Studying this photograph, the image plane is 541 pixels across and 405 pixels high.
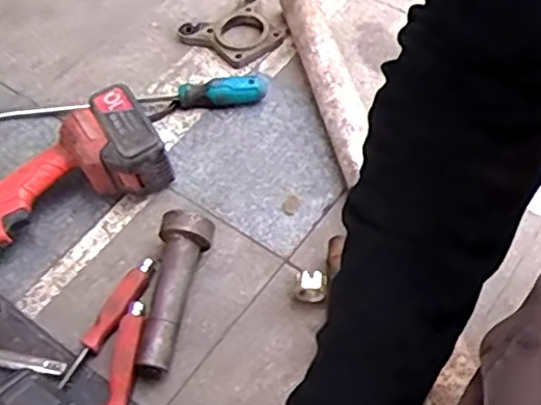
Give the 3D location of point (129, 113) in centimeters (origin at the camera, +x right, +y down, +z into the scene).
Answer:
(-15.0, -9.5, 72.1)

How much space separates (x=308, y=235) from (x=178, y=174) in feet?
0.564

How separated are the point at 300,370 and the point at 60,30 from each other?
58.1 cm

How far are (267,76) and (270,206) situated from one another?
0.203m

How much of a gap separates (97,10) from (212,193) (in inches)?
14.32

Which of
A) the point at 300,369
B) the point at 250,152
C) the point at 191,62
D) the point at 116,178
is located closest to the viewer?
the point at 300,369

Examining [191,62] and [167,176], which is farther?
[191,62]

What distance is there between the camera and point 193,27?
35.38 inches

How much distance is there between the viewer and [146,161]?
70.3 centimetres

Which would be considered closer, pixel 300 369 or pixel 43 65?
pixel 300 369

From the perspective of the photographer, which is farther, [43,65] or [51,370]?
[43,65]

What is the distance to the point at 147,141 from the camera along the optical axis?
0.700 metres

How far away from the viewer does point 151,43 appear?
89.6 cm

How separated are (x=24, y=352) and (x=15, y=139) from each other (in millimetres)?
280

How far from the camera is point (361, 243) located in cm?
38.3

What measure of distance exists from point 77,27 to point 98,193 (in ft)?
0.951

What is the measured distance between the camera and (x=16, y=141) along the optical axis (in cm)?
81.4

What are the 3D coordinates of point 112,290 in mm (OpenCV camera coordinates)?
(-161, 90, 689)

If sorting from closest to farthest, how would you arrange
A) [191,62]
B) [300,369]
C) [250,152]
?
1. [300,369]
2. [250,152]
3. [191,62]

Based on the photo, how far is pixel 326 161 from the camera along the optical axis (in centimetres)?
76.6

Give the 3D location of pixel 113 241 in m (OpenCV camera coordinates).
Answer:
(-0.168, 0.042, 0.724)

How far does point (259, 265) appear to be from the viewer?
0.697 m

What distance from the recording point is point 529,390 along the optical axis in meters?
0.280
